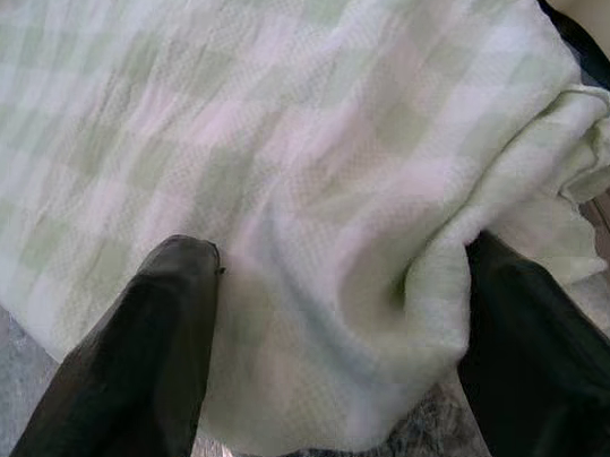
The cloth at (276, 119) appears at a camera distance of 10.4 centimetres.
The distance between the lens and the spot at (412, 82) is 10.1 centimetres.
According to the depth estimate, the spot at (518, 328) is 6.7 centimetres from the camera.
